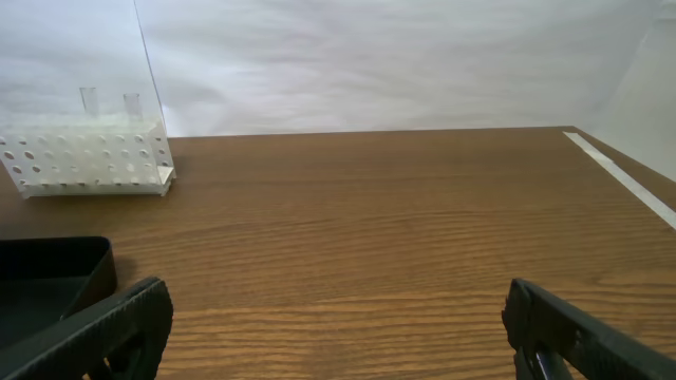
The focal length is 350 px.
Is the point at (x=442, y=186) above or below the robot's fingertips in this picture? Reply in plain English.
The point at (x=442, y=186) appears above the robot's fingertips in the picture.
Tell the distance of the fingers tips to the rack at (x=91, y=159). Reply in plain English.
Distance is 44.4 cm.
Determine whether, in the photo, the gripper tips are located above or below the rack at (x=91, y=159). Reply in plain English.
The gripper tips appear below the rack at (x=91, y=159) in the photo.
